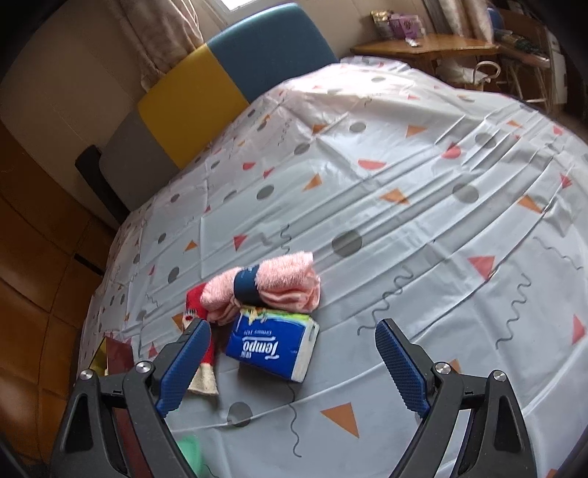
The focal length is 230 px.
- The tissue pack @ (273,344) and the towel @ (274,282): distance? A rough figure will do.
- 5cm.
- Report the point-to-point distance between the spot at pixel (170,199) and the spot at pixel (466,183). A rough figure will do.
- 61cm.
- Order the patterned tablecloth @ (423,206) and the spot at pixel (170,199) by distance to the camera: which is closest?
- The patterned tablecloth @ (423,206).
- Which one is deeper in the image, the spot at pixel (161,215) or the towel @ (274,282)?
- The spot at pixel (161,215).
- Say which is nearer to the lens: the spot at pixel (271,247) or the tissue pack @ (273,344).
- The tissue pack @ (273,344).
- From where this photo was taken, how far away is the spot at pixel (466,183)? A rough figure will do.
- 18cm.
